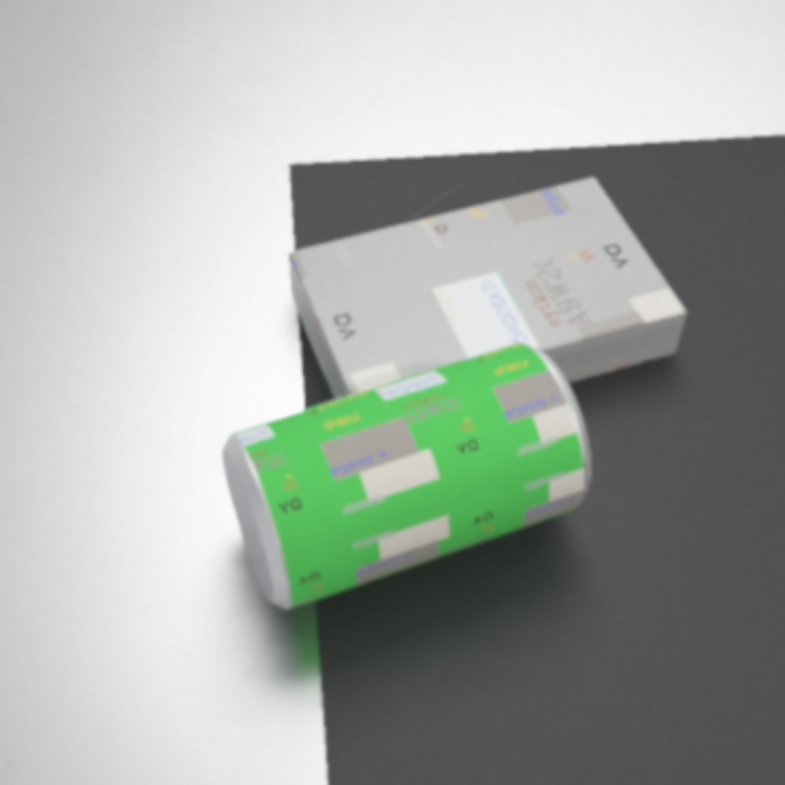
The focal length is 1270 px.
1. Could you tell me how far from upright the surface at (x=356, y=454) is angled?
Around 77°
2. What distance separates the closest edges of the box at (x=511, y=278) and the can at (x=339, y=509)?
Around 0.7 cm
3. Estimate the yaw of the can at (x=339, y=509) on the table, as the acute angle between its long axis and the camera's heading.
Around 66°
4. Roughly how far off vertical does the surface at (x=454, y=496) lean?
Around 33°
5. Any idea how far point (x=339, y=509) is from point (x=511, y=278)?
Around 15.7 cm
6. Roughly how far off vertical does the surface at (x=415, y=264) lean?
Around 90°
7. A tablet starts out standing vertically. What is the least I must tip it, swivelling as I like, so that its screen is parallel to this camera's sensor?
Around 51°
